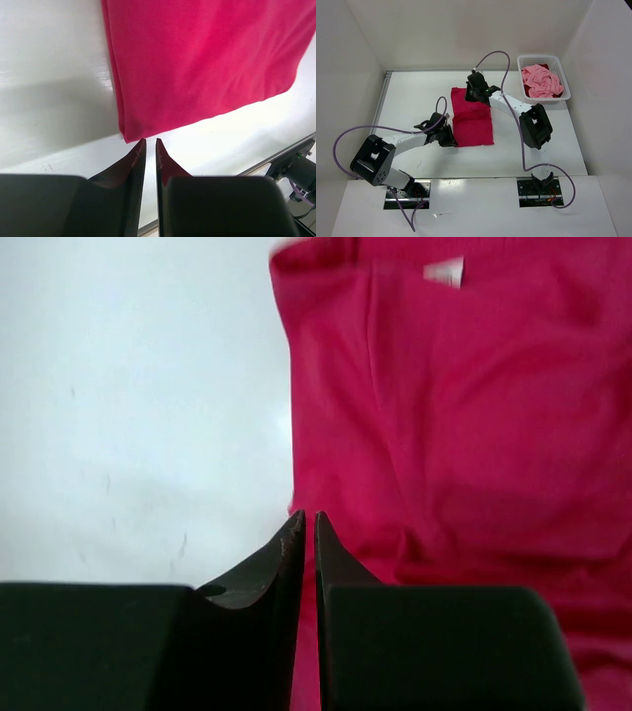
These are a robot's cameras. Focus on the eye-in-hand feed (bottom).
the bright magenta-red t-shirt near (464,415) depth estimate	21.0 cm
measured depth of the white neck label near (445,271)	21.3 cm
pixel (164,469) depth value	33.2 cm
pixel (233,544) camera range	30.7 cm
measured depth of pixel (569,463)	19.3 cm
